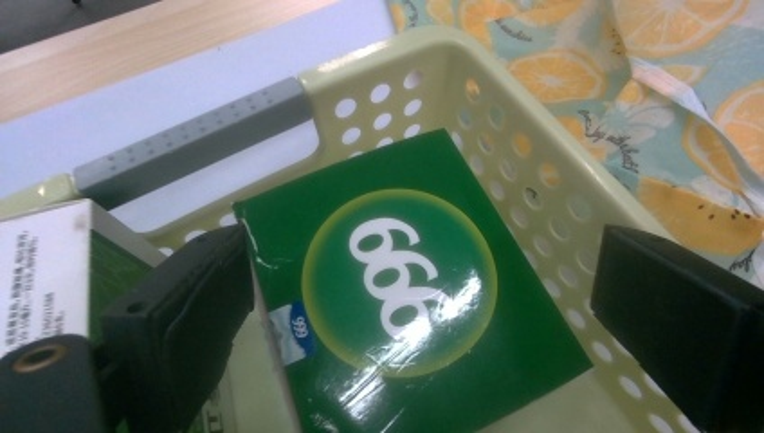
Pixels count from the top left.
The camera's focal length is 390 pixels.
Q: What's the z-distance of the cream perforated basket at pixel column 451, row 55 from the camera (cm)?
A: About 15.1 cm from the camera.
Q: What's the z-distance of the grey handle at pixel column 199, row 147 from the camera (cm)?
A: About 13.1 cm from the camera.
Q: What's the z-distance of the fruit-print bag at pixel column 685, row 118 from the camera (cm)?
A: About 15.3 cm from the camera.
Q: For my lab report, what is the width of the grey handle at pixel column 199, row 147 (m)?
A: I'd put it at 0.015 m.
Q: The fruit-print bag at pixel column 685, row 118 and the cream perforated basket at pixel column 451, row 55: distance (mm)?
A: Around 96 mm.
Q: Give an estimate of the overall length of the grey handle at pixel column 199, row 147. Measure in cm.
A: It's 7.8 cm long.
